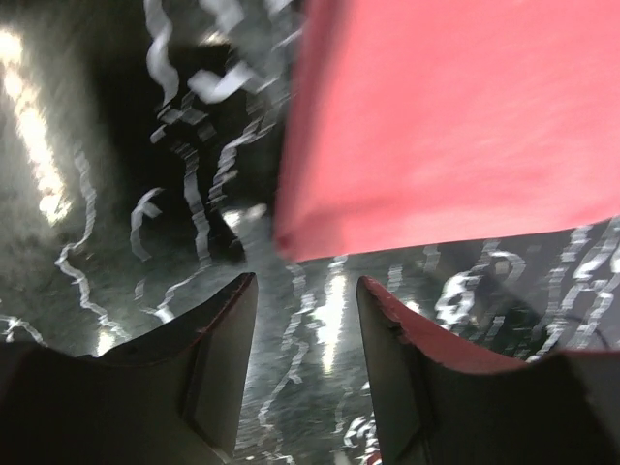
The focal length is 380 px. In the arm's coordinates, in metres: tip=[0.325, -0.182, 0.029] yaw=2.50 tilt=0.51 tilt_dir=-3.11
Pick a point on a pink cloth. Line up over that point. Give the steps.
Pink cloth: pixel (452, 120)
Going straight down, the gripper lands at: (290, 260)
Error right in the image ≈ 0.072 m
Error up in the image ≈ 0.055 m
Image right, in the arm's axes = (cos(yaw), sin(yaw)) = (cos(2.50), sin(2.50)) = (-0.801, 0.598)
Image up, in the arm's axes = (-sin(yaw), cos(yaw)) = (-0.598, -0.801)
Move = error right × image right + error up × image up = 0.072 × (-0.801, 0.598) + 0.055 × (-0.598, -0.801) = (-0.091, -0.001) m
Goal = tip + move = (0.325, -0.182) + (-0.091, -0.001) = (0.234, -0.183) m
Distance to move = √((-0.091)² + (-0.001)²) = 0.091 m
Lined up to begin with (within 0.02 m)? 0.091 ≥ 0.02, so no
